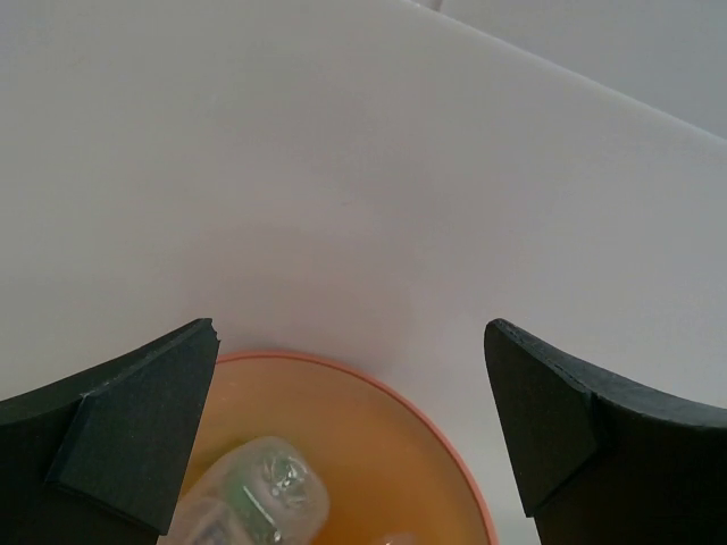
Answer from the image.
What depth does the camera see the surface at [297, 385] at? 0.341 m.
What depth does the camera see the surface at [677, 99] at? 0.289 m.
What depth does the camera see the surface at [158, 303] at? 0.296 m.
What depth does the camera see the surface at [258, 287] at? 0.301 m.
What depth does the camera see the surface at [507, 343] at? 0.125 m.
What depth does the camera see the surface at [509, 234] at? 0.310 m.
